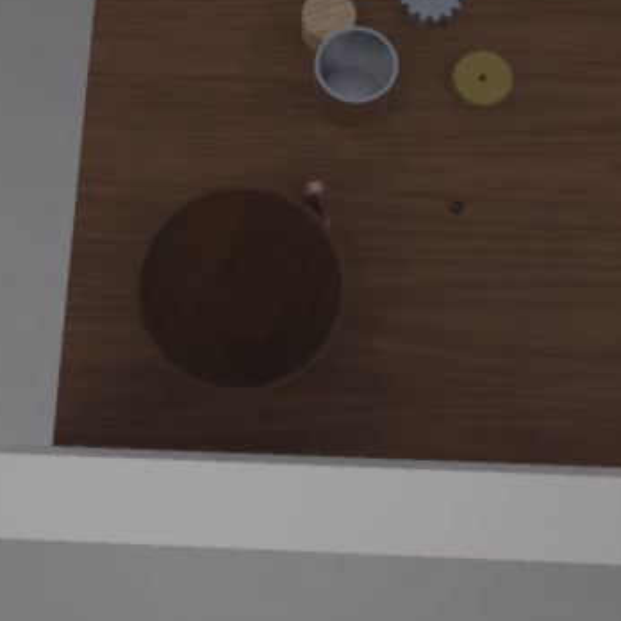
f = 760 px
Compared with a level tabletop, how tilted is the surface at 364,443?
0 degrees

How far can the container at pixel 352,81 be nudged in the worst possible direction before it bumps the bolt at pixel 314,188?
6 cm

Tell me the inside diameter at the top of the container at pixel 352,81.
6 cm

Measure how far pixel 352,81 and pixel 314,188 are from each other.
11 cm

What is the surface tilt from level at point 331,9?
0 degrees

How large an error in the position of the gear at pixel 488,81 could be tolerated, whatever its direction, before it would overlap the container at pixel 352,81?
6 cm

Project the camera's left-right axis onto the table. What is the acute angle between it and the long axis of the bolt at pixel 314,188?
77 degrees

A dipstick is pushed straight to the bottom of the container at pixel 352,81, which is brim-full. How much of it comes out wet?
6 cm

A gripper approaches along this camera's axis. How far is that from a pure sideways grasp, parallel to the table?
80 degrees

